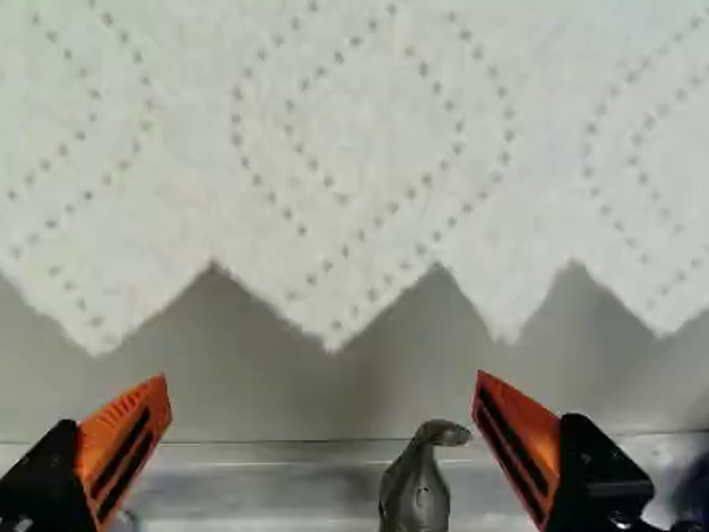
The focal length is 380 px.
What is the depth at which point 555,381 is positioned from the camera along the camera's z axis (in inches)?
14.46

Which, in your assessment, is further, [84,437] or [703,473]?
[703,473]

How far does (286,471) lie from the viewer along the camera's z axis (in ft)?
1.193

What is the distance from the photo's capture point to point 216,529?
1.246 ft

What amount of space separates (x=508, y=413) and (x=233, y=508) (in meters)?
0.358

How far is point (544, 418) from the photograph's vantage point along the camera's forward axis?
0.473 ft

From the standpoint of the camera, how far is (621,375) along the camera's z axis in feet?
1.222

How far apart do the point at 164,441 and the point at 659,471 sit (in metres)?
0.508

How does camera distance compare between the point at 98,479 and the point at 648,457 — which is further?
the point at 648,457

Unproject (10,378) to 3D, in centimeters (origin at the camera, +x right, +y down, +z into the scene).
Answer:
(-30.7, 10.0, 30.7)

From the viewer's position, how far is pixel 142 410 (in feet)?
0.471

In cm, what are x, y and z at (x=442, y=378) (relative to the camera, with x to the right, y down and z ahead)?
(7.9, 10.3, 35.1)

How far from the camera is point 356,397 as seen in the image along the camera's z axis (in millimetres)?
354

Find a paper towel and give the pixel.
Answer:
(375,119)

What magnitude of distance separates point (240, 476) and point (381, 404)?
16.0 centimetres

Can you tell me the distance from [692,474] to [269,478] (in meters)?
0.441

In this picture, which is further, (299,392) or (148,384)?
(299,392)

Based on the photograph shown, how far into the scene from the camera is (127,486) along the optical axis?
13.3 centimetres
